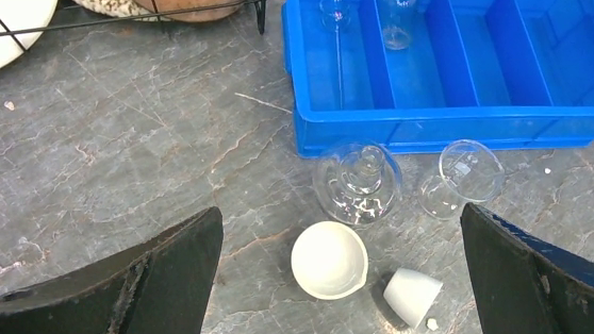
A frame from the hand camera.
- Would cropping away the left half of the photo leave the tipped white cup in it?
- yes
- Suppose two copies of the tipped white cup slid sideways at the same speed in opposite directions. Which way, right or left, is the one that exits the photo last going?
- left
